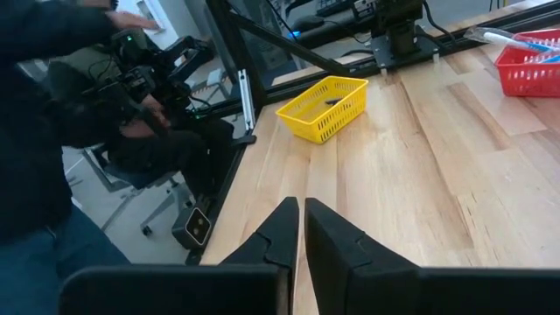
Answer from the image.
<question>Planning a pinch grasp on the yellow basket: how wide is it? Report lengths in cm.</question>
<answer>16.6</answer>
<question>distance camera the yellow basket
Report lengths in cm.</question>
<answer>47.8</answer>
